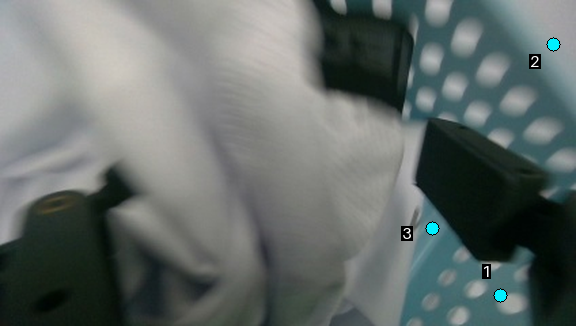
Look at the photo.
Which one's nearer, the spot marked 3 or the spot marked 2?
The spot marked 3.
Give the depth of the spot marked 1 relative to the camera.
175 millimeters.
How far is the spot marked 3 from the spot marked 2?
160 millimeters.
